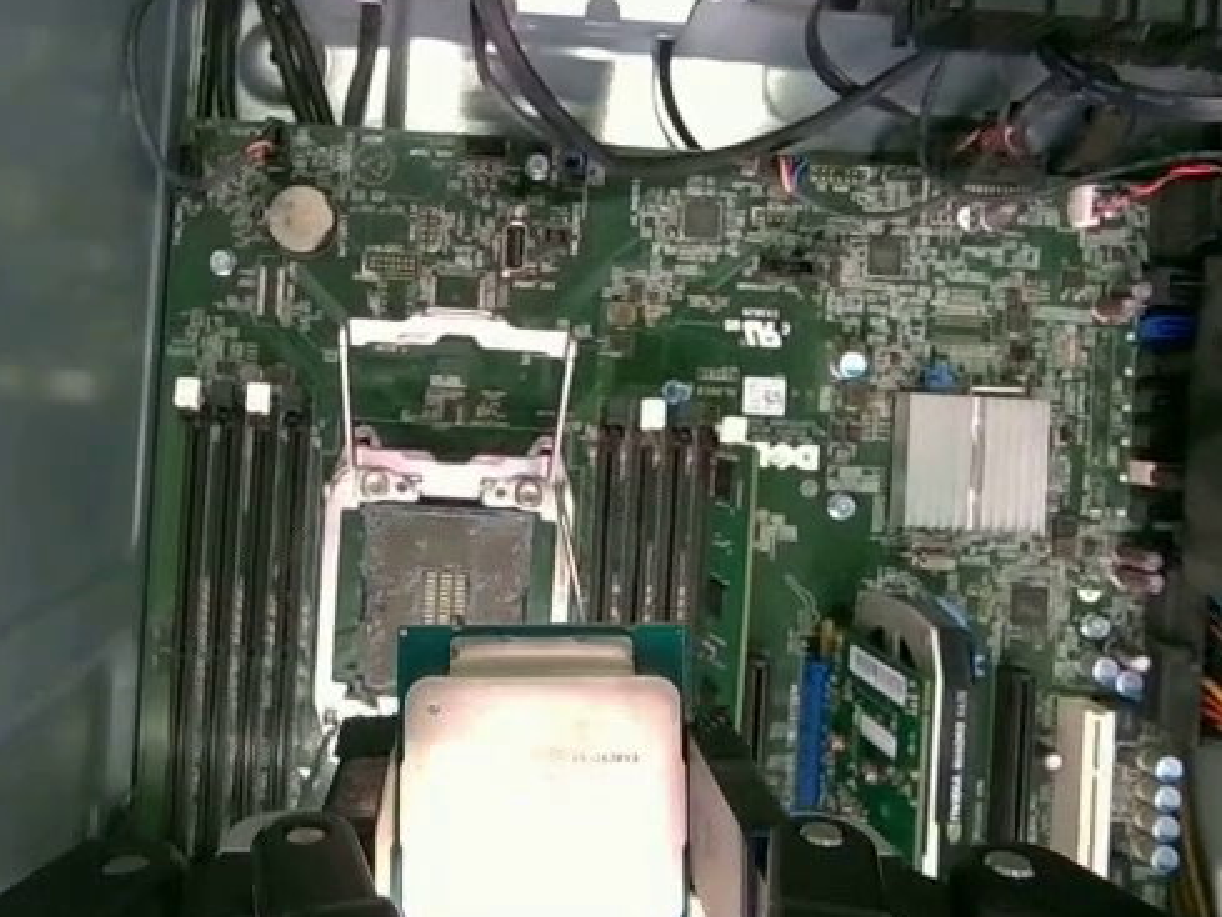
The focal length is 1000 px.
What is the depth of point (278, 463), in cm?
29.9
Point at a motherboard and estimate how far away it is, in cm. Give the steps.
Pixel: (486, 383)
Opposite edges: (156, 483), (1125, 530)
Apparent size = √((1125 − 156)² + (530 − 483)²) = 970 px
True size ≈ 30.0 cm
Distance from the camera = focal length × true size / apparent size = 1000 × 30.0 / 970 = 30.9 cm
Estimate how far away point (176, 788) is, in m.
0.297
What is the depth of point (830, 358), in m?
0.307
